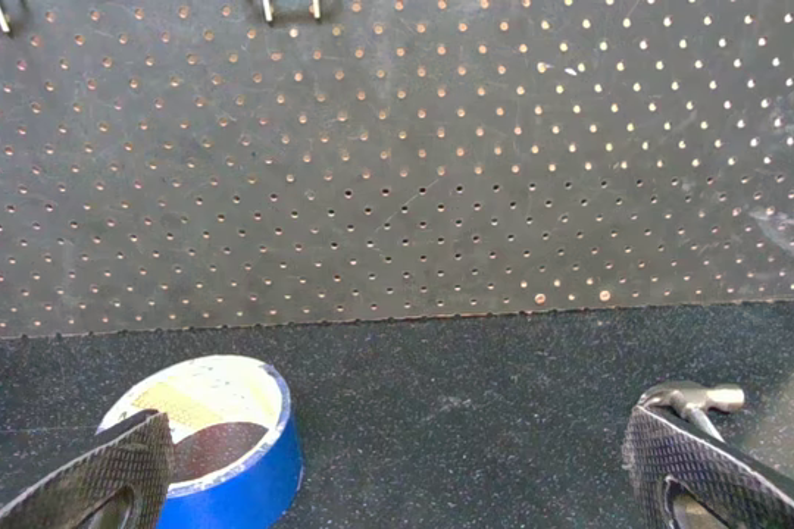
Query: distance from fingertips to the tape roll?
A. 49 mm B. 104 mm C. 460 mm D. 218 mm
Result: D. 218 mm
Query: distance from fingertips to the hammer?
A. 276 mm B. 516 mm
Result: A. 276 mm
